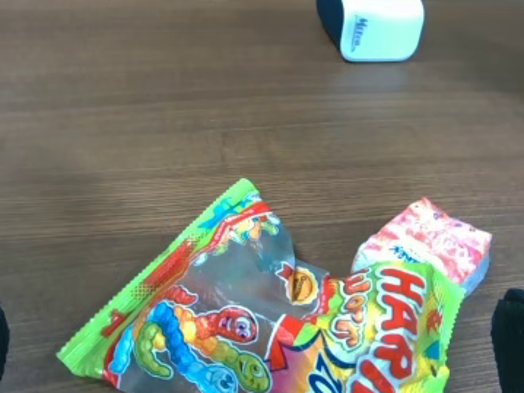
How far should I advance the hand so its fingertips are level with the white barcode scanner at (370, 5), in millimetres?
411
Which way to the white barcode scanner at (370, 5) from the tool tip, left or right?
right
